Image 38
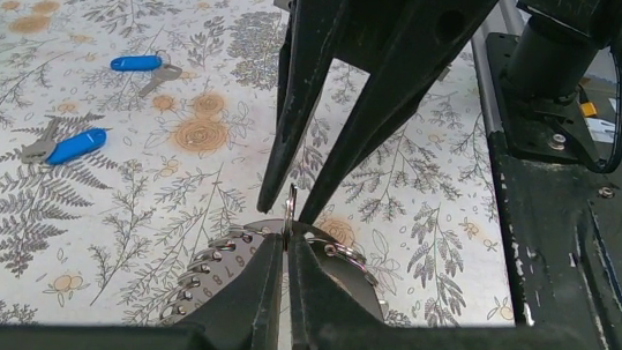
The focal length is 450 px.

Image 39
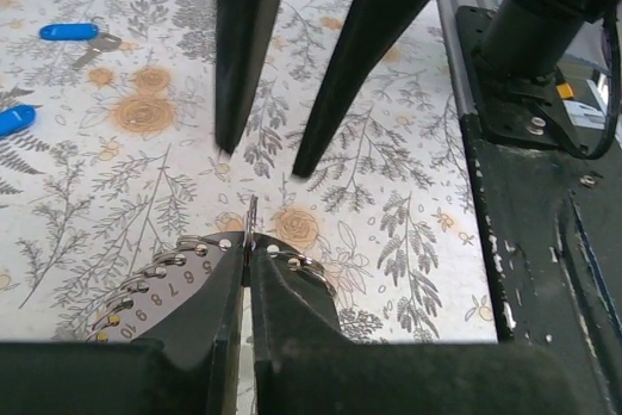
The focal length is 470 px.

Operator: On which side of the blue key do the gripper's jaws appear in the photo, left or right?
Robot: right
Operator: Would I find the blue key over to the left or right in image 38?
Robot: left
